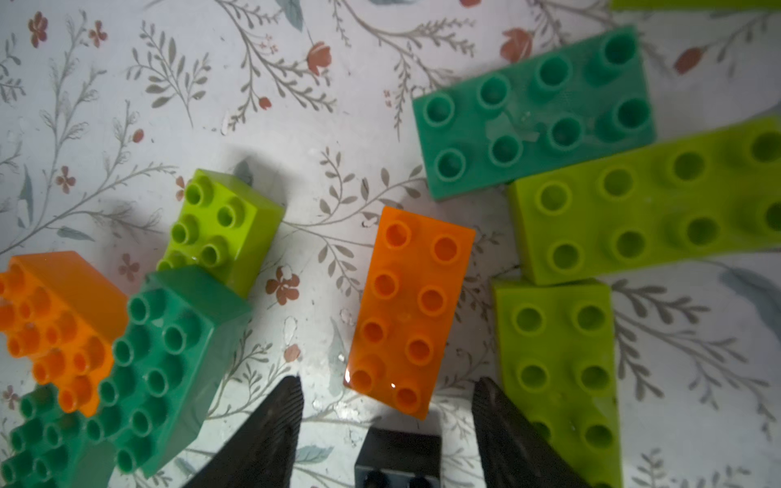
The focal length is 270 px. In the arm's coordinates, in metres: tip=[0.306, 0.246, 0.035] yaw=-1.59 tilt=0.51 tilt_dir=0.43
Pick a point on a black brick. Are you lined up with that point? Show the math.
Black brick: at (400, 458)
Going straight down, the gripper lands at: (389, 394)
Offset right in the image: about 0.003 m
Offset up in the image: about -0.027 m
Image right, in the arm's axes = (cos(yaw), sin(yaw)) = (cos(-1.59), sin(-1.59)) = (-0.019, -1.000)
Image up, in the arm's axes = (-sin(yaw), cos(yaw)) = (1.000, -0.019)
Move = offset right * image right + offset up * image up = 0.003 * (-0.019, -1.000) + (-0.027) * (1.000, -0.019) = (-0.027, -0.002) m
Target = tip + move = (0.306, 0.246) + (-0.027, -0.002) = (0.279, 0.244) m
Length of the move = sqrt((-0.027)^2 + (-0.002)^2) = 0.027 m
Lined up (within 0.02 m)? 0.027 >= 0.02, so no
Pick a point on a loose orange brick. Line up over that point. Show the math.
Loose orange brick: at (412, 312)
Going straight down, the gripper lands at: (389, 394)
Offset right in the image: about 0.008 m
Offset up in the image: about 0.027 m
Image right, in the arm's axes = (cos(yaw), sin(yaw)) = (cos(-1.59), sin(-1.59)) = (-0.019, -1.000)
Image up, in the arm's axes = (-sin(yaw), cos(yaw)) = (1.000, -0.019)
Move = offset right * image right + offset up * image up = 0.008 * (-0.019, -1.000) + 0.027 * (1.000, -0.019) = (0.027, -0.009) m
Target = tip + move = (0.306, 0.246) + (0.027, -0.009) = (0.333, 0.237) m
Length of the move = sqrt(0.027^2 + (-0.009)^2) = 0.028 m
Already lined up (within 0.02 m)? 0.028 >= 0.02, so no
